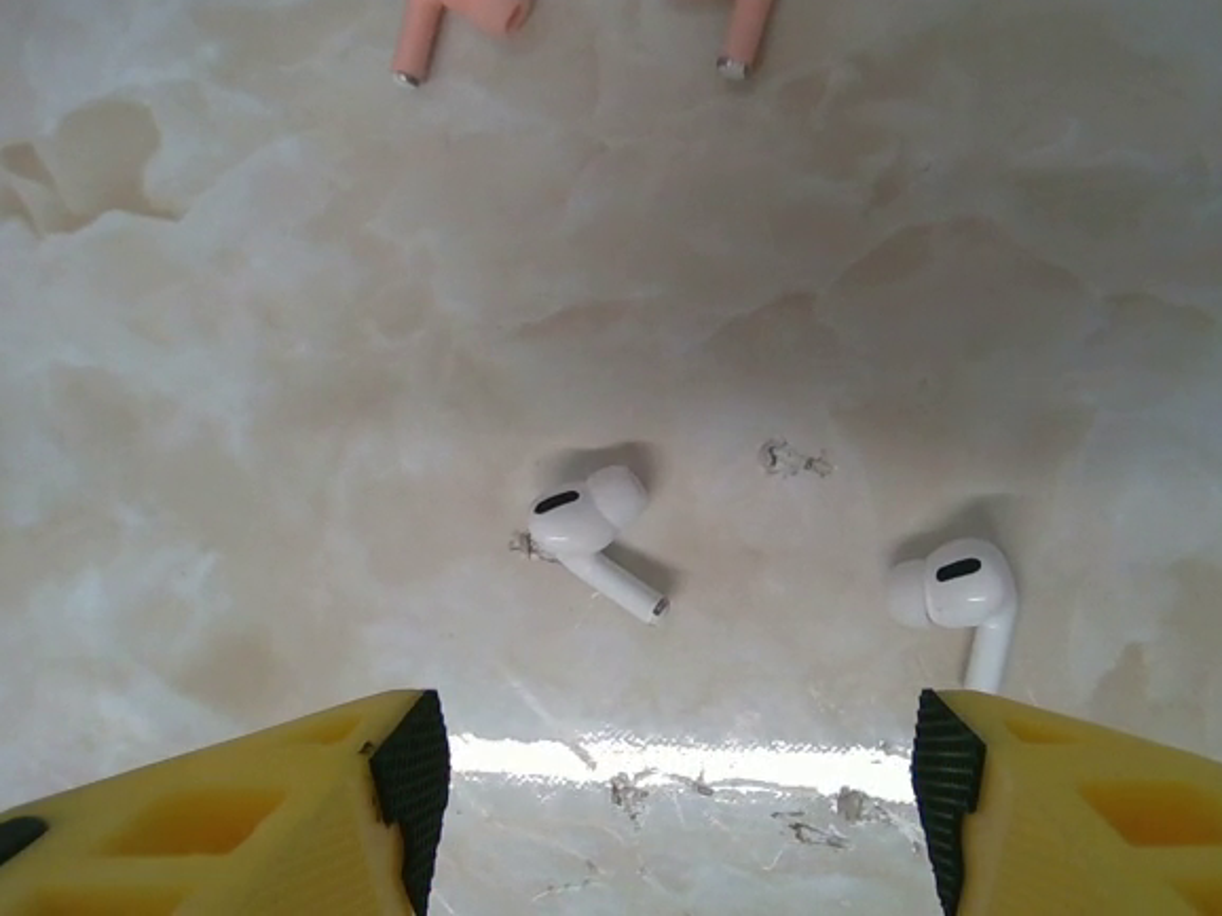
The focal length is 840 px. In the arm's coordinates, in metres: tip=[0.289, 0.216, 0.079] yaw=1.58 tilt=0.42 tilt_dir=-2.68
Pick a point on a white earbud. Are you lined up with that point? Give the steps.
White earbud: at (588, 534)
Where the gripper would land: (748, 572)
Offset right in the picture ≈ -0.029 m
Offset up in the picture ≈ 0.009 m
Picture right, in the arm's axes = (cos(yaw), sin(yaw)) = (cos(1.58), sin(1.58)) = (-0.009, 1.000)
Picture up, in the arm's axes = (-sin(yaw), cos(yaw)) = (-1.000, -0.009)
Move = offset right × picture right + offset up × picture up = -0.029 × (-0.009, 1.000) + 0.009 × (-1.000, -0.009) = (-0.009, -0.029) m
Target = tip + move = (0.289, 0.216) + (-0.009, -0.029) = (0.280, 0.187) m
Length of the move = √((-0.009)² + (-0.029)²) = 0.030 m
Lined up (within 0.02 m)? 0.030 ≥ 0.02, so no
